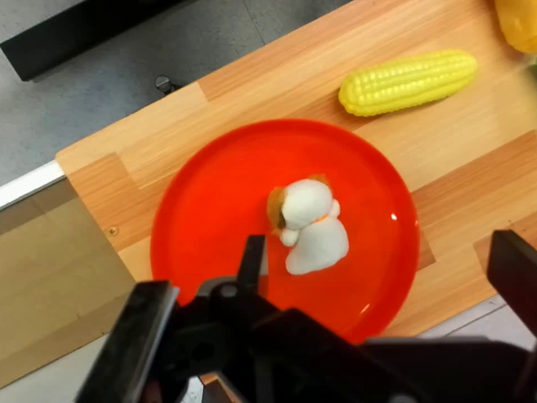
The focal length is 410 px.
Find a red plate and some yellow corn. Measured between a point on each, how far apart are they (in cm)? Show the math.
Red plate: pixel (274, 151), depth ≈ 28.2 cm
Yellow corn: pixel (408, 81), depth ≈ 26.3 cm
Offset across the image ≈ 9.7 cm
Depth offset = 28.2 - 26.3 = 1.9 cm
Straight-line distance = √(offset across the image² + depth offset²) = √(9.7² + 1.9²) = 9.9 cm
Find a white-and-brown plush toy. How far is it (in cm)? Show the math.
Pixel: (304, 207)
Opposite edges: (294, 182), (322, 268)
Size in the image = √((322 - 294)² + (268 - 182)²) = 90 px
True size ≈ 5.9 cm
Distance = focal length × true size / size in the image = 410 × 5.9 / 90 = 26.9 cm
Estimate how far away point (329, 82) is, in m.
0.283
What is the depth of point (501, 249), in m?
0.152
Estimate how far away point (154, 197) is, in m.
0.288
